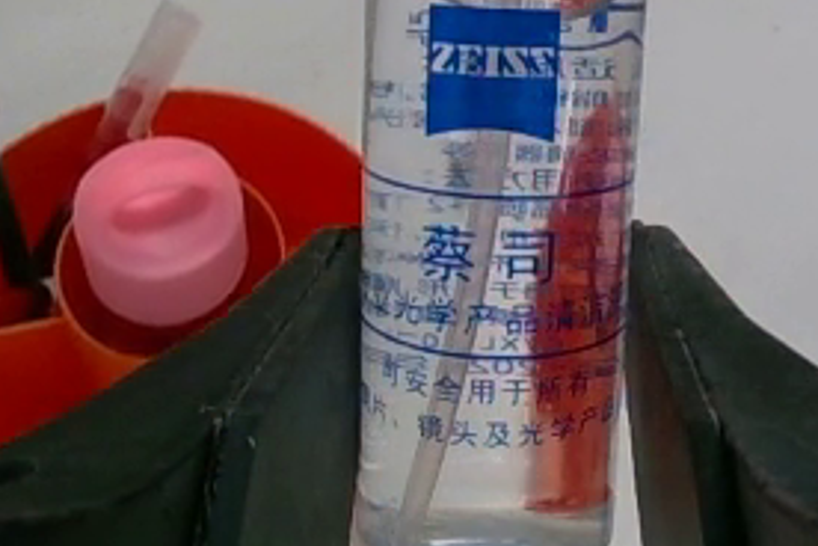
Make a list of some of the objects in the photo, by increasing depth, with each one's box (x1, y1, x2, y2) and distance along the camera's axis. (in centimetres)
pink bottle: [71, 136, 246, 329], 28.5 cm
clear plastic tube: [89, 0, 202, 163], 49.7 cm

